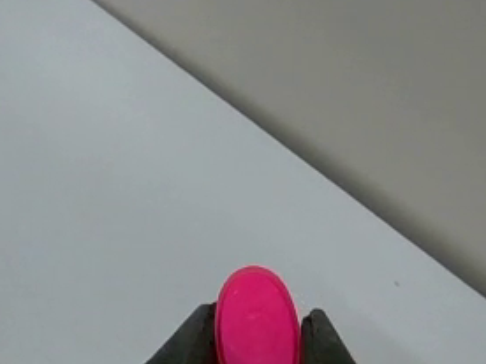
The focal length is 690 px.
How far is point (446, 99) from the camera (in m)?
0.378
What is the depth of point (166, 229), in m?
0.456
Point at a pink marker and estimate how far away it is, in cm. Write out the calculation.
Pixel: (257, 340)
Edge pixels: (217, 354), (300, 352)
Size in the image = √((300 - 217)² + (354 - 352)²) = 83 px
Physical size ≈ 1.4 cm
Depth = focal length × physical size / size in the image = 690 × 1.4 / 83 = 11.6 cm
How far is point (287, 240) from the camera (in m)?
0.462
